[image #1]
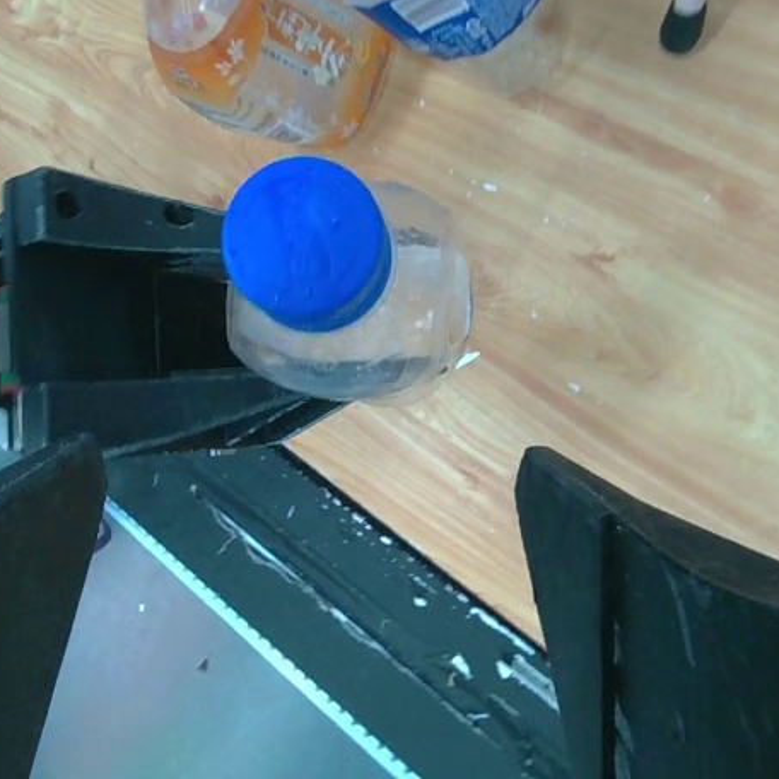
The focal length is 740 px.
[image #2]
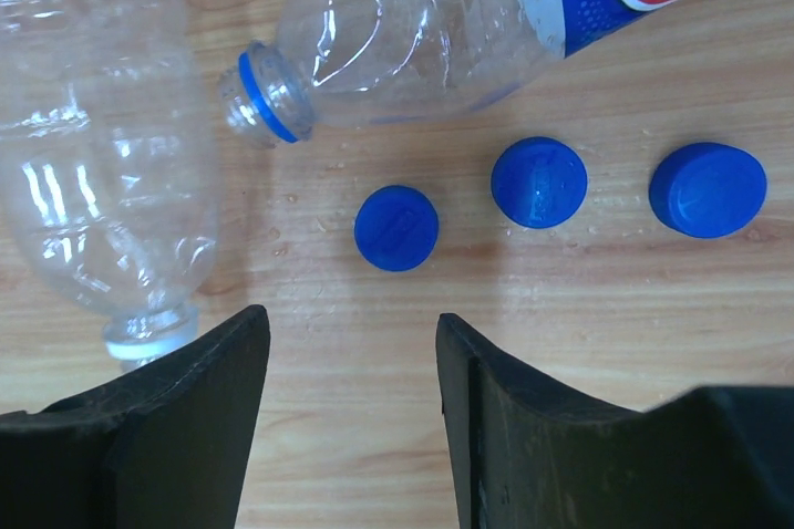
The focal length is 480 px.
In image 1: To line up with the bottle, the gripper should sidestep left.
